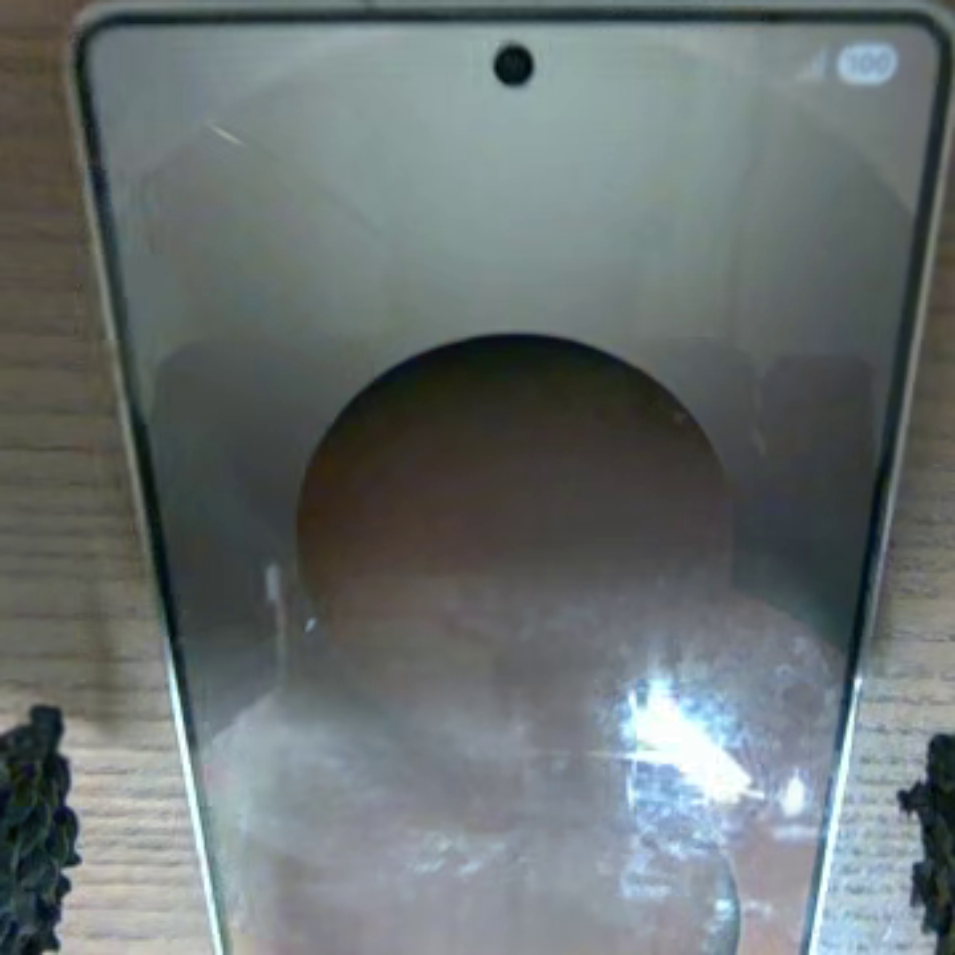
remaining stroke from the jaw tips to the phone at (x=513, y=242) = 0.4 inches
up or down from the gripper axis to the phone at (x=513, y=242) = up
